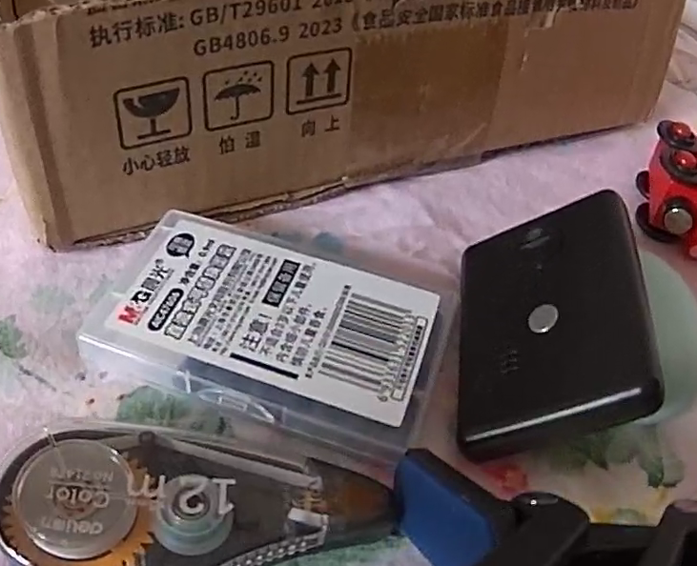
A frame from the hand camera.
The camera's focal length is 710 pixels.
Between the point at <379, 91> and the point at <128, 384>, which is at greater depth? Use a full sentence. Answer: Of the point at <379, 91> and the point at <128, 384>, the one farther from the camera is the point at <379, 91>.
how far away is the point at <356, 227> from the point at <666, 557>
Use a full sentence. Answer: The straight-line distance between the point at <666, 557> and the point at <356, 227> is 15.3cm.
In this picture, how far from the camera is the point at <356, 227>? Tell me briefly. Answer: The point at <356, 227> sits 22.0cm from the camera.
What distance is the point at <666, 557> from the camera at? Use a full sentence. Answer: The distance between the camera and the point at <666, 557> comes out to 8.2cm.
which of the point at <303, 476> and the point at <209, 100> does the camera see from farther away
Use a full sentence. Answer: In this photo, of the point at <303, 476> and the point at <209, 100>, the more distant one is the point at <209, 100>.
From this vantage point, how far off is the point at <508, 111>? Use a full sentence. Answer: In camera coordinates, the point at <508, 111> has a depth of 23.9cm.
